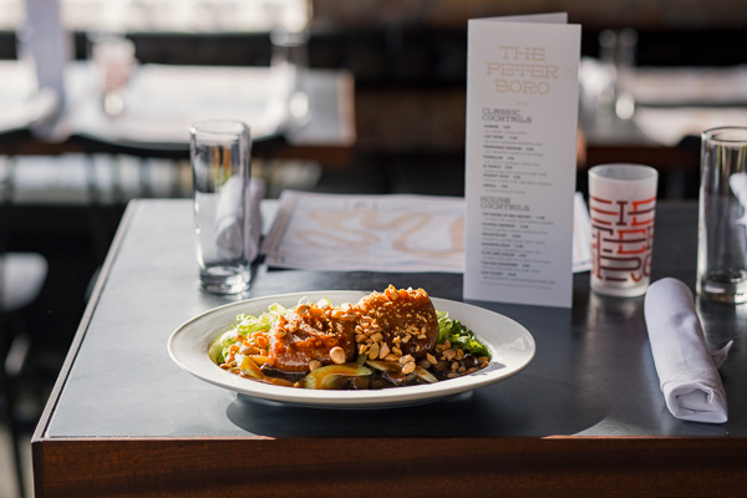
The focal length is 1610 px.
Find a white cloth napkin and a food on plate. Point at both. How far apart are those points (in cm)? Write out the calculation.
White cloth napkin: pixel (684, 354), depth ≈ 134.9 cm
Food on plate: pixel (351, 342), depth ≈ 131.3 cm
Offset in the image plane ≈ 27.9 cm
Depth offset = 134.9 - 131.3 = 3.6 cm
Distance = sqrt(offset in the image plane^2 + depth offset^2) = sqrt(27.9^2 + 3.6^2) = 28.1 cm
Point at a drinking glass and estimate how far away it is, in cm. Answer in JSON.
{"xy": [222, 204], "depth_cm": 156.5}
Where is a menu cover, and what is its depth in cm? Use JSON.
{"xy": [522, 159], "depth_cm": 151.1}
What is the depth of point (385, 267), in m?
1.634
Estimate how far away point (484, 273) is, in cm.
153.8
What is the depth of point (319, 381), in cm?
128.9
